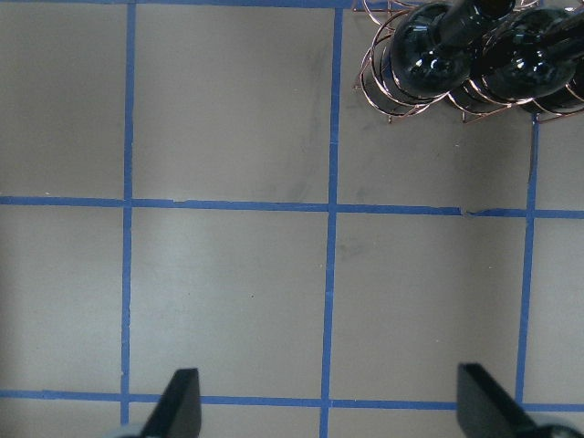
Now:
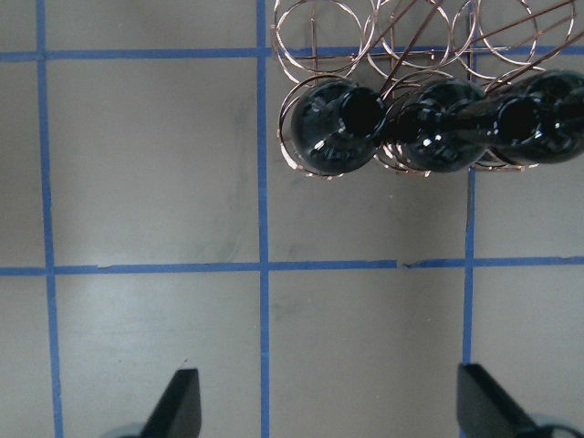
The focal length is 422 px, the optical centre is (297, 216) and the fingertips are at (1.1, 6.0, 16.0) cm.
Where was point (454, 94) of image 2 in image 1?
[547, 17]
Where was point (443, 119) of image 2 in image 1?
[541, 38]
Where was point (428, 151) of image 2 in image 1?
[521, 73]
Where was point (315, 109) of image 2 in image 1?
[417, 29]
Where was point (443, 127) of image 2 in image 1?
[543, 44]
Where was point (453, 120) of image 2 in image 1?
[552, 38]
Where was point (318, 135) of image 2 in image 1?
[419, 52]
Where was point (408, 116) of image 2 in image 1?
[502, 42]
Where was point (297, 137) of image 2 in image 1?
[398, 58]
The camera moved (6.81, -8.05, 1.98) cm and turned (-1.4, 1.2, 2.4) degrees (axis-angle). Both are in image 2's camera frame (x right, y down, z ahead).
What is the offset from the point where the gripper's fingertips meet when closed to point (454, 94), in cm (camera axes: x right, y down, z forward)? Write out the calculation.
In image 1: (547, 17)
Lens distortion: small
Corrected for the turn = (547, 17) rotated by (1.4, -1.2, -2.4) degrees = (529, -3)
Disparity in y = -3 − 94 = -97 px
Pixels from centre = -3 − 216 = -219 px
Depth = (focal length × move down − pixels from centre × move ahead) ÷ disparity = (422 × (-8.05) − (-219) × 1.98) ÷ (-97) = (-3397.1 − (-433.62)) ÷ (-97) = -2963.48 ÷ (-97) = 30.6 cm
Right of the camera = (x − centre x) × depth ÷ focal length = (454 − 297) × 30.6 ÷ 422 = 11.4 cm
Down from the camera = (y − centre y) × depth ÷ focal length = (94 − 216) × 30.6 ÷ 422 = -8.8 cm
From the fingertips = (right, down, depth) − fingertips = (11.4, -8.8, 30.6) − (1.1, 6.0, 16.0) = (10.3, -14.8, 14.6) cm
Between the fingers? no
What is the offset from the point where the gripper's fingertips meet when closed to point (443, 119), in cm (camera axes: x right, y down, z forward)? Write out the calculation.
In image 1: (541, 38)
Lens distortion: small
Corrected for the turn = (541, 38) rotated by (1.4, -1.2, -2.4) degrees = (524, 18)
Disparity in y = 18 − 119 = -101 px
Pixels from centre = 18 − 216 = -198 px
Depth = (focal length × move down − pixels from centre × move ahead) ÷ disparity = (422 × (-8.05) − (-198) × 1.98) ÷ (-101) = (-3397.1 − (-392.04)) ÷ (-101) = -3005.06 ÷ (-101) = 29.8 cm
Right of the camera = (x − centre x) × depth ÷ focal length = (443 − 297) × 29.8 ÷ 422 = 10.3 cm
Down from the camera = (y − centre y) × depth ÷ focal length = (119 − 216) × 29.8 ÷ 422 = -6.8 cm
From the fingertips = (right, down, depth) − fingertips = (10.3, -6.8, 29.8) − (1.1, 6.0, 16.0) = (9.2, -12.8, 13.8) cm
Between the fingers? no
